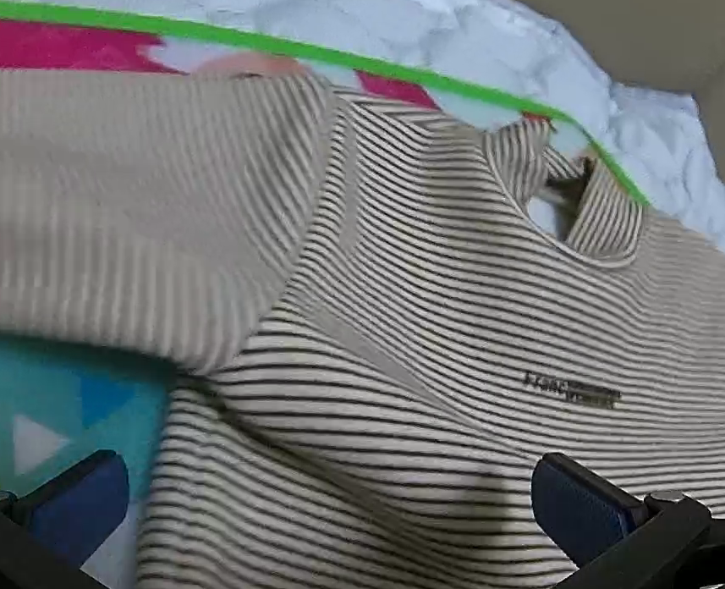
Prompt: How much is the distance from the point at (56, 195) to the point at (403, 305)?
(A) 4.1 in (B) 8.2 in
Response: (A) 4.1 in

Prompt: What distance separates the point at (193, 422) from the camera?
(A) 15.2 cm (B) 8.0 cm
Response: (A) 15.2 cm

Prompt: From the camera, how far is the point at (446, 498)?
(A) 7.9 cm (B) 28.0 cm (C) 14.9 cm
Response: (C) 14.9 cm

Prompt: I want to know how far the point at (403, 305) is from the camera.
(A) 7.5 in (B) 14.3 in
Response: (A) 7.5 in

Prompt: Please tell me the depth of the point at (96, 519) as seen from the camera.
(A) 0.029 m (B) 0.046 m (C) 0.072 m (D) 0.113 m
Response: (D) 0.113 m

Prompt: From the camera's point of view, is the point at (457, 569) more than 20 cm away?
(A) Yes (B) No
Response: (B) No

